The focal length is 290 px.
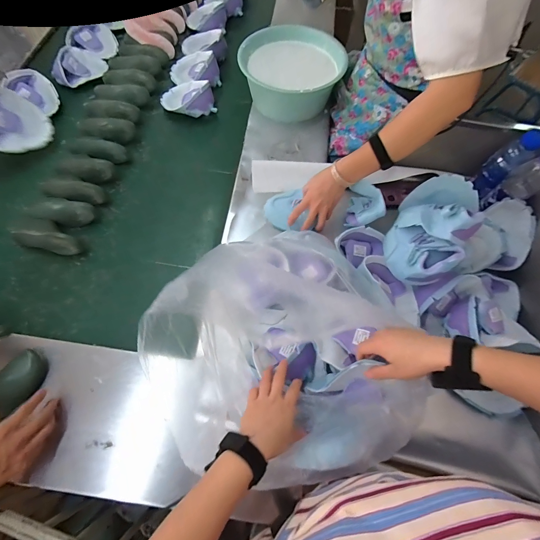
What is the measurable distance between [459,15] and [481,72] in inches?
4.01

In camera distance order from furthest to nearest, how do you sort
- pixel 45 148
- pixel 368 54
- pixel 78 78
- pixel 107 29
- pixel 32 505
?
pixel 107 29
pixel 78 78
pixel 45 148
pixel 368 54
pixel 32 505

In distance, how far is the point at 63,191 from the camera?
0.711 metres

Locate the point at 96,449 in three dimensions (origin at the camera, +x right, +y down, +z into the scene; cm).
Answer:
(-31.0, 32.0, 50.8)

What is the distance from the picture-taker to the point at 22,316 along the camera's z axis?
631mm

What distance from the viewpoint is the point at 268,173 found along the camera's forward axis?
79.9 cm

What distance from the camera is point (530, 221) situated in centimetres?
61.2

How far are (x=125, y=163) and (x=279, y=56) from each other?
1.861 ft

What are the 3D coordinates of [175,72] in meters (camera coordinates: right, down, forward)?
(-0.322, -0.675, 0.994)

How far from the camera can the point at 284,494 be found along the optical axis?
0.541 metres

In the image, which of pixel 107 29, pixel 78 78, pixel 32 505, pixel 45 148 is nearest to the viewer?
pixel 32 505

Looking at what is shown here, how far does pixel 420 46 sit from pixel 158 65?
32.02 inches

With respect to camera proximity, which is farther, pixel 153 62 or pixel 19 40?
pixel 19 40

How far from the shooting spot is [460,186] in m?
0.614

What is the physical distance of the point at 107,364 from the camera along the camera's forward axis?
571 mm

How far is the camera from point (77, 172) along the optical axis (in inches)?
30.18

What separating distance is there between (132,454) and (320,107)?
983 millimetres

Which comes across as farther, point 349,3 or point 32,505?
point 349,3

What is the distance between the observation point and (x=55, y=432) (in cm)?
51.8

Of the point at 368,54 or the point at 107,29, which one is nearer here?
the point at 368,54

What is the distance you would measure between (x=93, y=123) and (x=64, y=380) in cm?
68.4

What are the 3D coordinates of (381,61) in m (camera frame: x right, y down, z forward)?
(0.265, -0.496, 0.697)

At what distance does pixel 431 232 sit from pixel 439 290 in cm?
12.3
